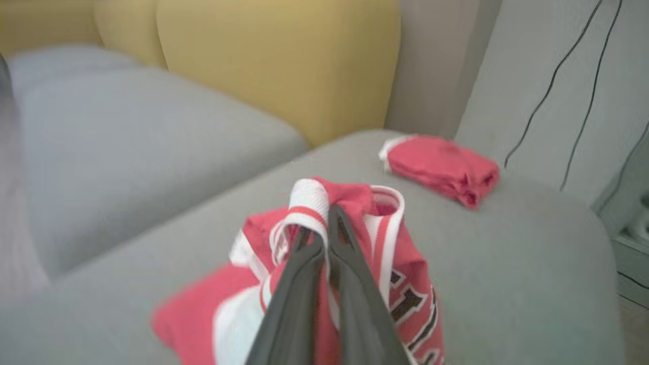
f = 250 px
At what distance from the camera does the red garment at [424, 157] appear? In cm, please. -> 39.8
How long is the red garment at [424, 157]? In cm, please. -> 18.2
